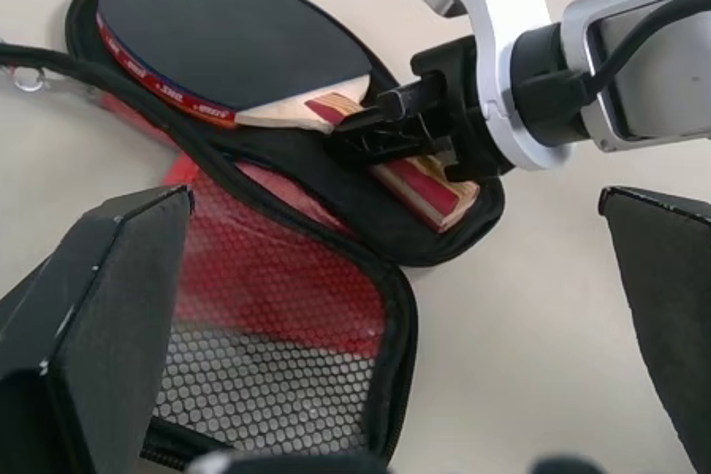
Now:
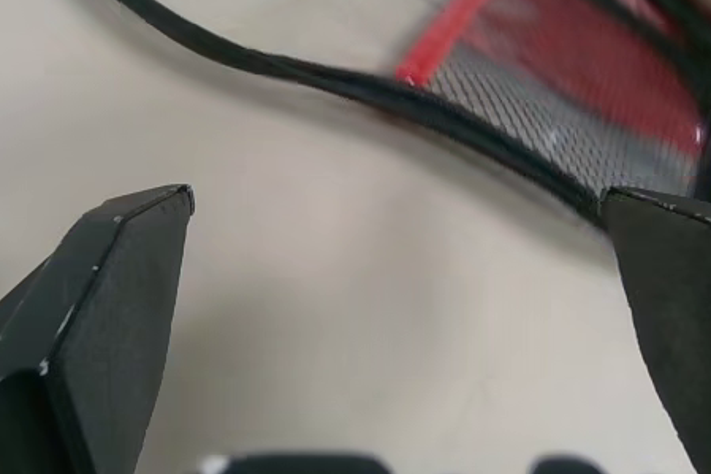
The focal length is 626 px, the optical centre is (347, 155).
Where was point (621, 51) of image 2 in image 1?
[300, 258]
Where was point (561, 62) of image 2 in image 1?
[232, 291]
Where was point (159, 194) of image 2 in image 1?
on the gripper
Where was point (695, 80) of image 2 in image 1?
[370, 271]
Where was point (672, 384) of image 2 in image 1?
on the gripper
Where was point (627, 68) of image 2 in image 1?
[304, 276]
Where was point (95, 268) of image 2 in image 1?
on the gripper
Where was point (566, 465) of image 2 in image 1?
on the gripper
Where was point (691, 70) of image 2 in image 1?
[366, 262]
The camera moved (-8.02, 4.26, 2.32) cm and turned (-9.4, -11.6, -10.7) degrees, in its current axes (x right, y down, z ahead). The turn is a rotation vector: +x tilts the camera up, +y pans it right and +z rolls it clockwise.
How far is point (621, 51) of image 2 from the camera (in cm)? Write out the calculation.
In image 1: (300, 258)
Lens distortion: small
With the camera's turn undone = (300, 258) rotated by (9.4, 11.6, 10.7) degrees = (418, 156)
Shift in x = 418 - 621 = -203 px
Pixels from centre = 418 - 347 = 71 px
Depth = (focal length * move right - pixels from centre * move ahead) / shift = (626 * (-8.02) - 71 * 2.32) / (-203) = (-5020.52 - 164.72) / (-203) = -5185.24 / (-203) = 25.5 cm
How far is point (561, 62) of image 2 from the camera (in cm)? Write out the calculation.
In image 1: (232, 291)
Lens distortion: small
With the camera's turn undone = (232, 291) rotated by (9.4, 11.6, 10.7) degrees = (348, 174)
Shift in x = 348 - 561 = -213 px
Pixels from centre = 348 - 347 = 1 px
Depth = (focal length * move right - pixels from centre * move ahead) / shift = (626 * (-8.02) - 1 * 2.32) / (-213) = (-5020.52 - 2.32) / (-213) = -5022.84 / (-213) = 23.6 cm
